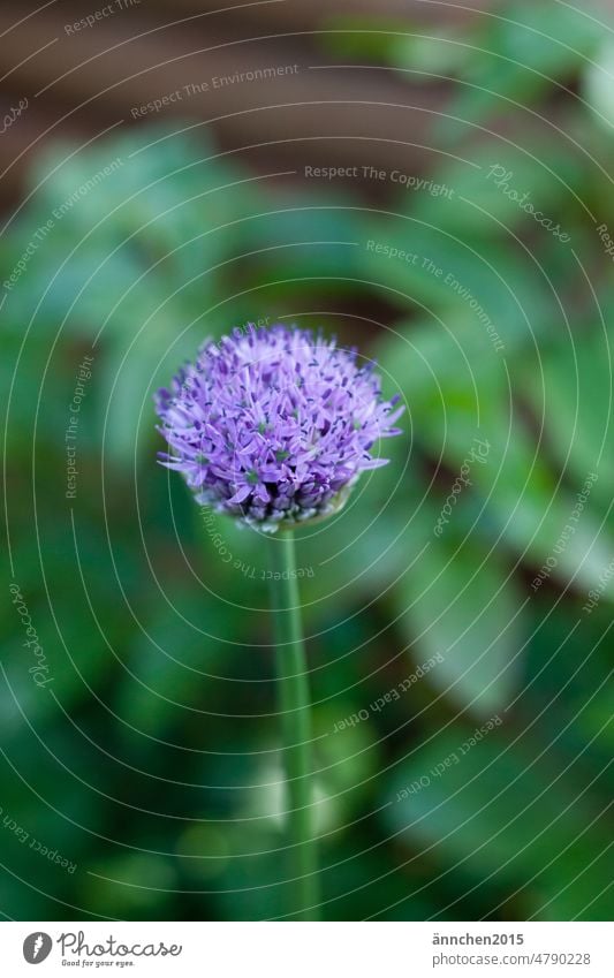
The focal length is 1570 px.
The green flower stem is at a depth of 46.7 centimetres.
